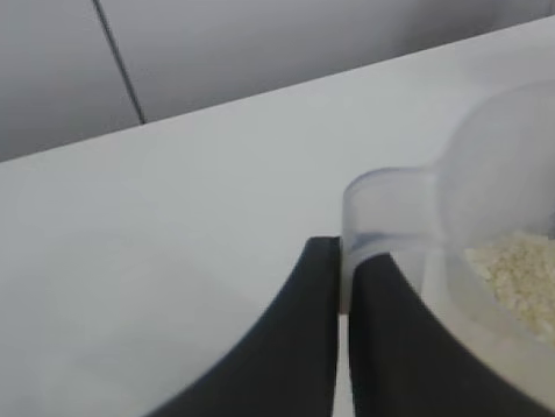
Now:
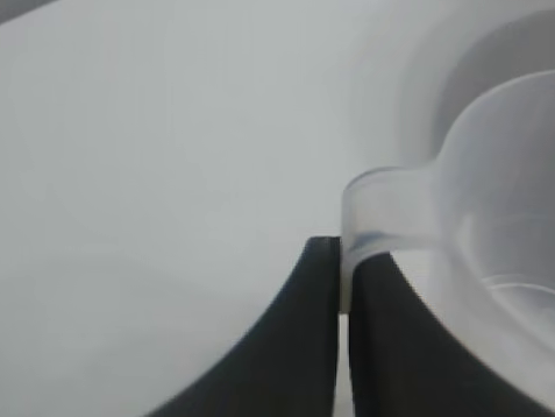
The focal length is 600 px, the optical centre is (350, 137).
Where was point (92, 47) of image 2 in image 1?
[207, 114]
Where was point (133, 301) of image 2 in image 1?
[139, 328]
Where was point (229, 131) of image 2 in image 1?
[272, 207]
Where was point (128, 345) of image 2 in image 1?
[120, 361]
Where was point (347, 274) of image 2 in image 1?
on the gripper
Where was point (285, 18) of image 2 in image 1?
[366, 116]
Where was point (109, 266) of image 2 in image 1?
[138, 294]
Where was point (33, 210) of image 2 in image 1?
[111, 235]
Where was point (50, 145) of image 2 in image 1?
[145, 187]
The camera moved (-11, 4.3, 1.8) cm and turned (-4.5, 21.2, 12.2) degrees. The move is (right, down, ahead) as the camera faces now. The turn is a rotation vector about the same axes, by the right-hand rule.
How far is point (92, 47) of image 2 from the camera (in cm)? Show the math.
Match in image 1: (207, 114)
Lens distortion: small
Without the rotation = (207, 114) rotated by (4.5, -21.2, -12.2) degrees = (-71, 121)
Shift in x = -71 − 92 = -163 px
Pixels from centre = -71 − 350 = -421 px
Depth = (focal length × move right − pixels from centre × move ahead) ÷ shift = (600 × (-11) − (-421) × 1.8) ÷ (-163) = (-6600 − (-757.8)) ÷ (-163) = -5842.2 ÷ (-163) = 35.8 cm
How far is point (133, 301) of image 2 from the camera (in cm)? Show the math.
Match in image 1: (139, 328)
Lens distortion: small
Without the rotation = (139, 328) rotated by (4.5, -21.2, -12.2) degrees = (-95, 386)
Shift in x = -95 − 133 = -228 px
Pixels from centre = -95 − 350 = -445 px
Depth = (focal length × move right − pixels from centre × move ahead) ÷ shift = (600 × (-11) − (-445) × 1.8) ÷ (-228) = (-6600 − (-801)) ÷ (-228) = -5799 ÷ (-228) = 25.4 cm
